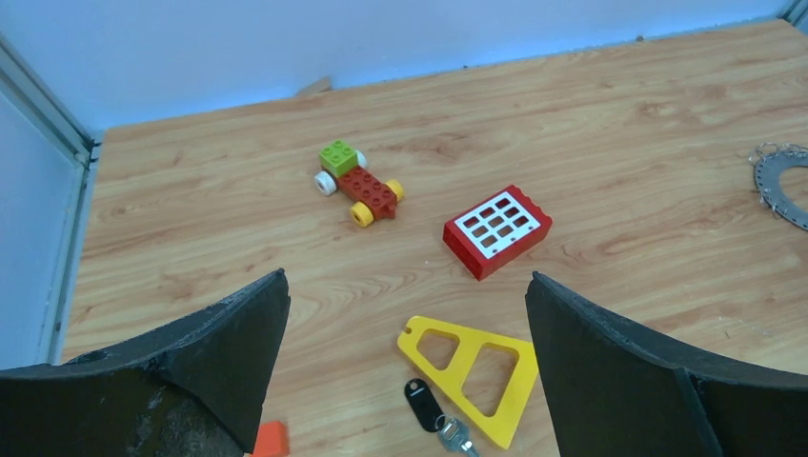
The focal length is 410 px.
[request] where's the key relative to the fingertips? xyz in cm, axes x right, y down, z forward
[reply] (3.7, 15.3, 19.7)
